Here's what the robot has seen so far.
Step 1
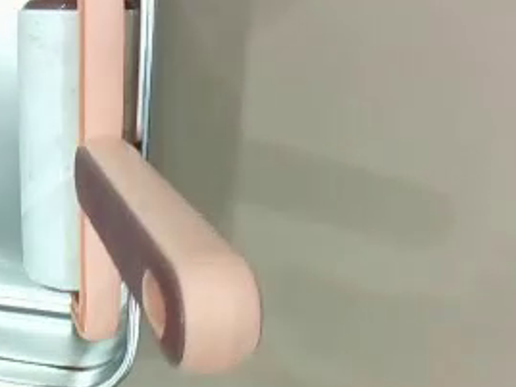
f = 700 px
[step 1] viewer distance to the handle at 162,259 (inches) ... 5.1
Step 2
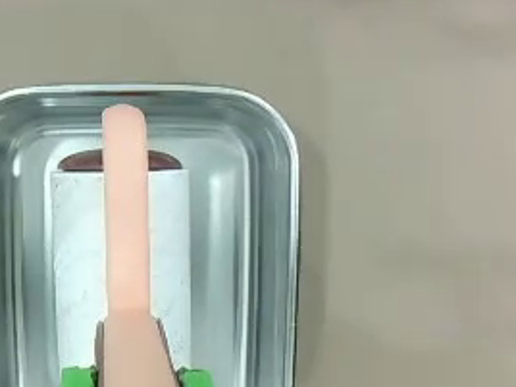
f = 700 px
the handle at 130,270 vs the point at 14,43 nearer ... handle at 130,270
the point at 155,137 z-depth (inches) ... 11.8
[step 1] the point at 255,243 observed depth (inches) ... 11.2
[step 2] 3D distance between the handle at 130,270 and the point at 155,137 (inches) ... 5.9
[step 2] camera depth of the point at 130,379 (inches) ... 4.9
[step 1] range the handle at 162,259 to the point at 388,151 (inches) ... 6.4
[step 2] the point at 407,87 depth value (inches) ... 12.6
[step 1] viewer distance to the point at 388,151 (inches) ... 10.7
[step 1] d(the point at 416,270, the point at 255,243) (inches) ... 2.7
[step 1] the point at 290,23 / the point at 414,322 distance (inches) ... 5.3
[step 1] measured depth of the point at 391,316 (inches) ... 11.5
